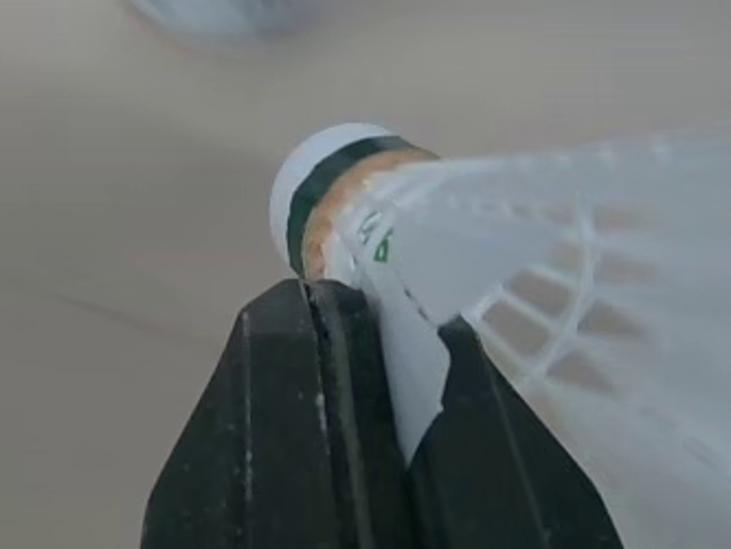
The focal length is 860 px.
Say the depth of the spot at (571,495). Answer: 6.7 cm
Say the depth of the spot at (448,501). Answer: 6.2 cm
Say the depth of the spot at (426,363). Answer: 7.2 cm
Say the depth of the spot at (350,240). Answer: 9.6 cm
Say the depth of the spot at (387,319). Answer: 7.8 cm
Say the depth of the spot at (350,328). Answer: 7.5 cm
